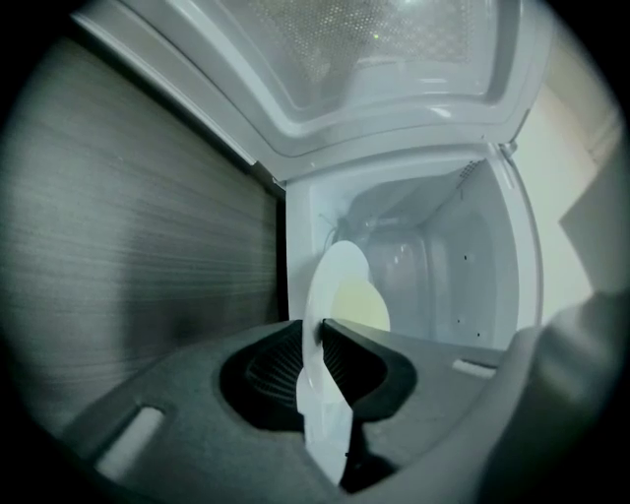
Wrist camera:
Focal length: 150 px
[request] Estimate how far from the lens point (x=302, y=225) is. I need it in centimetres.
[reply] about 14.2 cm
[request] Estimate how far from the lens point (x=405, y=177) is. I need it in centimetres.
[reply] about 13.0 cm
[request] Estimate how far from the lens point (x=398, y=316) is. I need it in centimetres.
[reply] about 31.6 cm
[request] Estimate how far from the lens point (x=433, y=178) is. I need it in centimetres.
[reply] about 13.4 cm
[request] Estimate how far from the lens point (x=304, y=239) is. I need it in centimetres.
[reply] about 14.0 cm
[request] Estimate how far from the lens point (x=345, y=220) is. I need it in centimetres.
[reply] about 26.4 cm
